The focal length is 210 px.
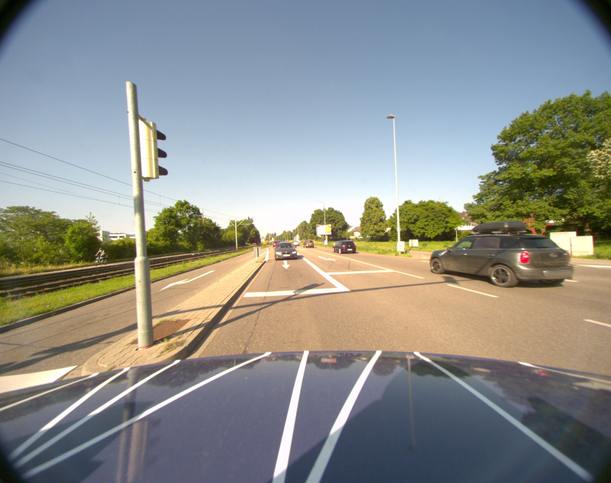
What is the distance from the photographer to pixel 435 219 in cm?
4758

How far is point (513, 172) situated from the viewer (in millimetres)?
30594

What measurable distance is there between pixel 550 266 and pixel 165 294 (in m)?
11.1

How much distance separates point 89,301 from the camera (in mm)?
6622

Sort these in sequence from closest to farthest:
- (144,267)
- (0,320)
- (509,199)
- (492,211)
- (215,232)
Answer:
(0,320), (144,267), (509,199), (492,211), (215,232)

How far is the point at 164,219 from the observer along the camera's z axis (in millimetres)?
39533

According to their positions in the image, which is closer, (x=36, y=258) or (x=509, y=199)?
(x=36, y=258)

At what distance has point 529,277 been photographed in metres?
5.61

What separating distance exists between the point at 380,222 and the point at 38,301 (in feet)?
225

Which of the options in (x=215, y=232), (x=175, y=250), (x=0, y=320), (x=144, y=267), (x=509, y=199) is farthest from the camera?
(x=215, y=232)

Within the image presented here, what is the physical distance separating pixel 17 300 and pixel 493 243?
17023mm

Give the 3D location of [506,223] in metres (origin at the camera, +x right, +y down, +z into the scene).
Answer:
(30.07, -3.02, 32.28)

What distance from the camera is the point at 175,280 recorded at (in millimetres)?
10710

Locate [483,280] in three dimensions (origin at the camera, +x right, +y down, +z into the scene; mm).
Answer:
(5642, 1154, 6865)

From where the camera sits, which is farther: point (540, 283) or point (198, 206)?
point (198, 206)

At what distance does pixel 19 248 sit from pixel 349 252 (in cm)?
3119

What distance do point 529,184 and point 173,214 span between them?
59.7 metres

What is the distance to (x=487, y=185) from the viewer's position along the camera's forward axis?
3763 centimetres

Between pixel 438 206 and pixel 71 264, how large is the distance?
200 feet

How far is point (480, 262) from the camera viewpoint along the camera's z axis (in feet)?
22.5

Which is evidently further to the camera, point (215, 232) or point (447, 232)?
point (215, 232)

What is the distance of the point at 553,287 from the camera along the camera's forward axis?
5.01m

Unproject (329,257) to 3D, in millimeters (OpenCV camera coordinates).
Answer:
(2031, 1193, 19224)
